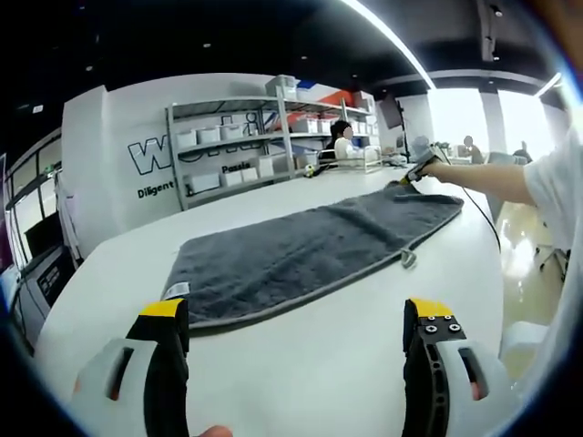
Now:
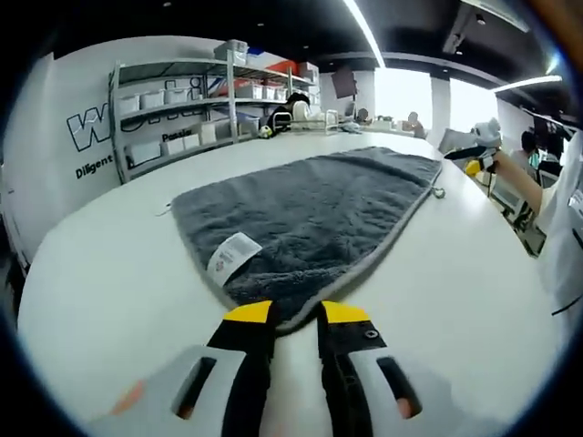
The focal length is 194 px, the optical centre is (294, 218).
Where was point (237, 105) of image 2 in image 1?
[293, 139]
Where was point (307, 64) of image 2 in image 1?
[361, 93]
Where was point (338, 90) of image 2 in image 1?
[387, 120]
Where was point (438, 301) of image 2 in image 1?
[248, 377]
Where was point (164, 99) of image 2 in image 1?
[220, 135]
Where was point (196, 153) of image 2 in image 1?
[255, 185]
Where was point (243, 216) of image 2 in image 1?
[205, 267]
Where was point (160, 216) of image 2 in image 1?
[173, 254]
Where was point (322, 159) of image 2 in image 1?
[319, 211]
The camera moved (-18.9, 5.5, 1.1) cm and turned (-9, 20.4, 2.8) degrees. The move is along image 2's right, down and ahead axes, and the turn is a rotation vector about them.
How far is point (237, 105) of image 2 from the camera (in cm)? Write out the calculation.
Same point in image 1: (293, 139)
Lens distortion: too large to triangulate
Depth ≈ 278.8 cm
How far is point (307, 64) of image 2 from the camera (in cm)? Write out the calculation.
Same point in image 1: (361, 93)
Lens distortion: too large to triangulate
Depth ≈ 402.9 cm
